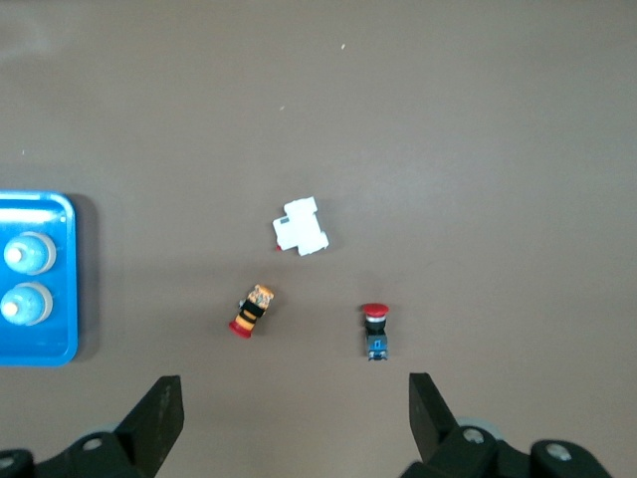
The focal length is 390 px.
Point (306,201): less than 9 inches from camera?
Nope
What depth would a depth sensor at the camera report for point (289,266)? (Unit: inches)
~23.2 inches
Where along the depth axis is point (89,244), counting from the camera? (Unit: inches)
~23.4 inches
